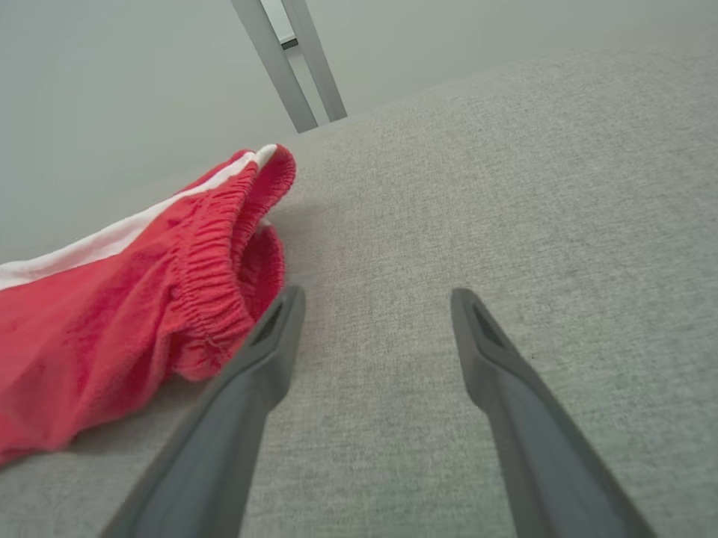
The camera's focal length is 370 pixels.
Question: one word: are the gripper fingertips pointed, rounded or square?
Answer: Rounded

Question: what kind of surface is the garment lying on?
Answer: a grey, fabric-like surface

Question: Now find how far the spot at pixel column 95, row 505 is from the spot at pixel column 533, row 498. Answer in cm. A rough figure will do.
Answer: 17 centimeters

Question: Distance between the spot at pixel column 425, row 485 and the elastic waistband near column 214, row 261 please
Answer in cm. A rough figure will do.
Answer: 10 centimeters

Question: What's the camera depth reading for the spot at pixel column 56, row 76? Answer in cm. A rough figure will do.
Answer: 59 centimeters

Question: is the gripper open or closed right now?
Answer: The gripper is open, with a clear gap between its two fingers.

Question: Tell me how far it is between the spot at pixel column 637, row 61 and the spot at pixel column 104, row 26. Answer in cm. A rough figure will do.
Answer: 68 centimeters

